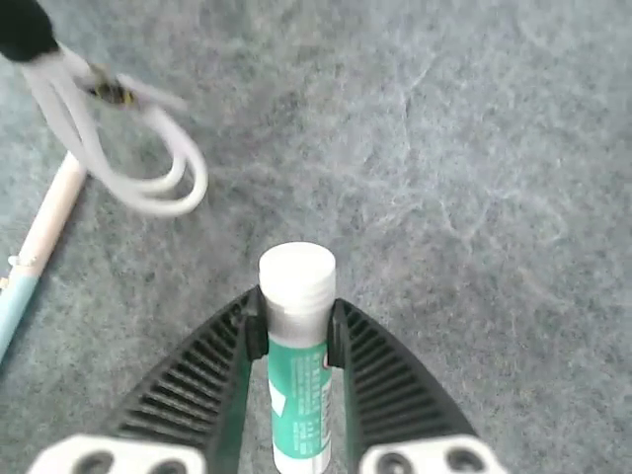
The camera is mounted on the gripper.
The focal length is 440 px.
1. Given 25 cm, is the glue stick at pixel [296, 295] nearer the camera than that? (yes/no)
yes
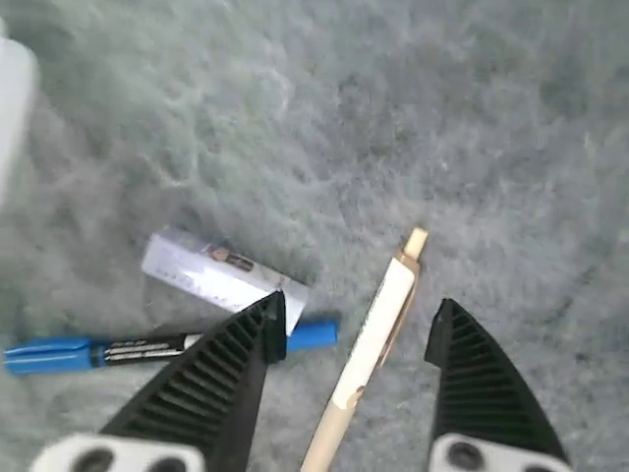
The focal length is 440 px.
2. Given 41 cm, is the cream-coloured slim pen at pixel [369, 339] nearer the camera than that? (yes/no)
yes
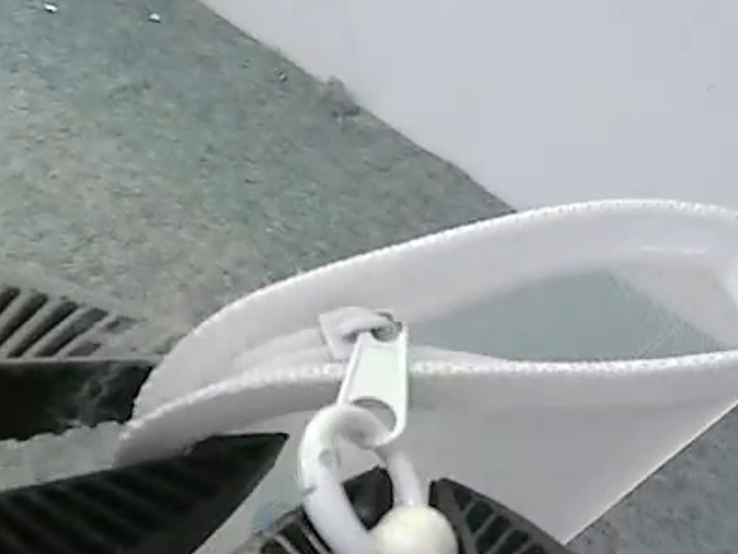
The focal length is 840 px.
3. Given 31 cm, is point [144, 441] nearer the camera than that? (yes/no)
yes
